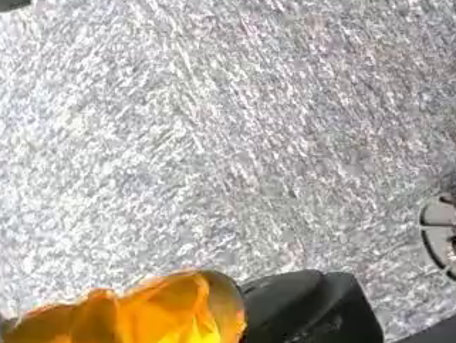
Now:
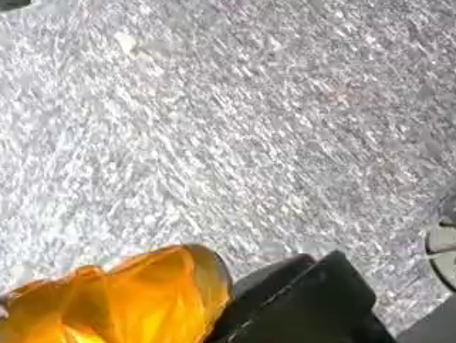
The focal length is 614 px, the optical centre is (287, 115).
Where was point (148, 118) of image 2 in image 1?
[171, 31]
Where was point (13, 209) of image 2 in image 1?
[18, 91]
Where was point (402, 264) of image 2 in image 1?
[394, 226]
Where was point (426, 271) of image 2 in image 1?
[416, 239]
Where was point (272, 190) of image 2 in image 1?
[281, 127]
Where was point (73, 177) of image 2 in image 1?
[82, 72]
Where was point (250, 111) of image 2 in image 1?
[275, 46]
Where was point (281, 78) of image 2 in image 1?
[313, 20]
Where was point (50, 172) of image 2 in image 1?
[60, 63]
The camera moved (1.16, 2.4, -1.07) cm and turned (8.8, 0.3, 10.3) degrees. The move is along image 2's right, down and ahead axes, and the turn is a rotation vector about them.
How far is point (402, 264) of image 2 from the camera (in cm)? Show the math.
Match in image 1: (394, 226)
Lens distortion: small
Without the rotation = (394, 226) rotated by (-8.8, -0.3, -10.3) degrees = (422, 304)
Parallax in y = 304 - 264 = 40 px
Pixels from centre = 304 - 115 = 189 px
Depth = (focal length × move down - pixels from centre × move ahead) / parallax = (614 × 2.4 - 189 × (-1.07)) / 40 = (1473.6 - (-202.23)) / 40 = 1675.83 / 40 = 41.9 cm
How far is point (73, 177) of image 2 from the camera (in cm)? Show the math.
Match in image 1: (82, 72)
Lens distortion: small
Without the rotation = (82, 72) rotated by (-8.8, -0.3, -10.3) degrees = (81, 204)
Parallax in y = 204 - 177 = 27 px
Pixels from centre = 204 - 115 = 89 px
Depth = (focal length × move down - pixels from centre × move ahead) / parallax = (614 × 2.4 - 89 × (-1.07)) / 27 = (1473.6 - (-95.23)) / 27 = 1568.83 / 27 = 58.1 cm
